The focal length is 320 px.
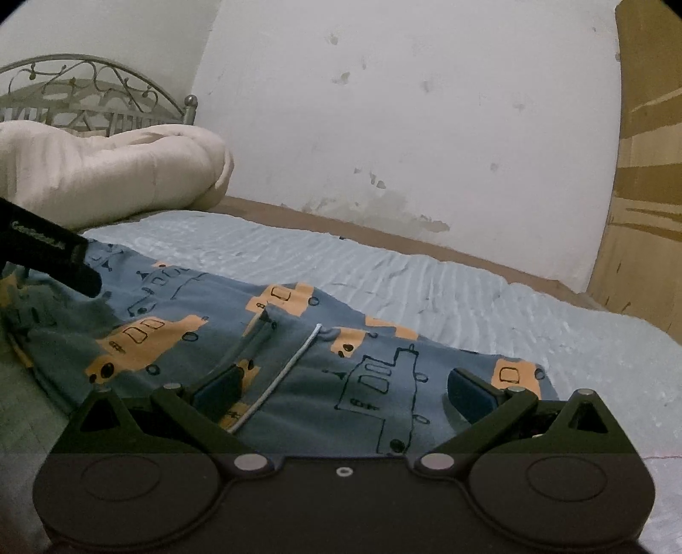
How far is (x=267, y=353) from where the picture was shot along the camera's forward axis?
0.17 m

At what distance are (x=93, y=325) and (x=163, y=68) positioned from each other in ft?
6.08

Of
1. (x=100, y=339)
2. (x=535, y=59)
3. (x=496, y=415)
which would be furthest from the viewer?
(x=535, y=59)

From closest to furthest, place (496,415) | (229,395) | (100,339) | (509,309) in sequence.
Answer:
1. (496,415)
2. (229,395)
3. (100,339)
4. (509,309)

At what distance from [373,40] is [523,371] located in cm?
164.3

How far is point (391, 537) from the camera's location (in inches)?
1.44

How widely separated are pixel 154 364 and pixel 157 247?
0.30m

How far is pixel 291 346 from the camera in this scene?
0.19 metres

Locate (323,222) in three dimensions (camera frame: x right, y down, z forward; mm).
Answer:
(-87, -280, 1271)

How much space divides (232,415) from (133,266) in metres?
0.19

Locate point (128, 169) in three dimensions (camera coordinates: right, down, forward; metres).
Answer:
(-0.418, -0.234, 0.474)

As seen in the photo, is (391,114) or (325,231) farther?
(391,114)

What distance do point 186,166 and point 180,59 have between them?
1327 mm

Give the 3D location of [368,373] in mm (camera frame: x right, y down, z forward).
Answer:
(13, 47, 179)

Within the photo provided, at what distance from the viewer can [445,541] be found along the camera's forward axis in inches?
1.36

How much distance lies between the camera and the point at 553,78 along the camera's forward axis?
3.300 feet

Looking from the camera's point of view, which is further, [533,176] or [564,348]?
[533,176]

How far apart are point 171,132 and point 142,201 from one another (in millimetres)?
373

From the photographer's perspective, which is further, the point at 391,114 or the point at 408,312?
the point at 391,114

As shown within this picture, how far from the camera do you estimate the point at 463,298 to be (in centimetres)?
40.7

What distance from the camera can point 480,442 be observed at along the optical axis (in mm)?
62

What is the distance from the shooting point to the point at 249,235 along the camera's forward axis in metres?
0.53

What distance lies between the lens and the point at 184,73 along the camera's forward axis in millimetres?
1378
